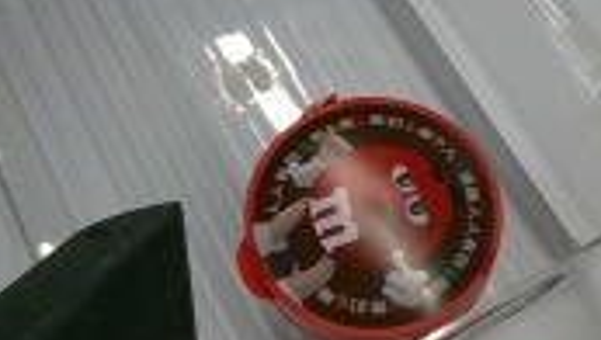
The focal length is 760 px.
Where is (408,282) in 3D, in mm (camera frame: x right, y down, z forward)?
(26, 27, 177)

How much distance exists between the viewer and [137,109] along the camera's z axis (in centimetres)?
29.0

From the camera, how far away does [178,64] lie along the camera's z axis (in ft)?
0.97

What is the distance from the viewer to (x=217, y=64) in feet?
0.97

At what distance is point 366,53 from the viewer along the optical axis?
295 millimetres

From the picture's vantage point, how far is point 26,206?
0.28 meters

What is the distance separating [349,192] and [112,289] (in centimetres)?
11.0

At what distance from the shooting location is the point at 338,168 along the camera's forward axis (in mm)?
190

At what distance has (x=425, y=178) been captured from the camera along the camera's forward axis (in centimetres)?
18.7

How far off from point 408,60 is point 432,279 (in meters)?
0.14

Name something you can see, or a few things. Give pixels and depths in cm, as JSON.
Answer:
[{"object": "tub", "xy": [369, 216], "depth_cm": 18.4}]

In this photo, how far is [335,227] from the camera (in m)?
0.18

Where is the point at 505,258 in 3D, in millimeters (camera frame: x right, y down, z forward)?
(72, 31, 258)

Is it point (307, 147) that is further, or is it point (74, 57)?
point (74, 57)

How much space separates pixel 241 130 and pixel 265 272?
108 mm

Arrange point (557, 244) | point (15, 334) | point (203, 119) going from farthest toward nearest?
1. point (203, 119)
2. point (557, 244)
3. point (15, 334)

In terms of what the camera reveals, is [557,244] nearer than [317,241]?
No

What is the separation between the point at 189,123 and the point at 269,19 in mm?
53
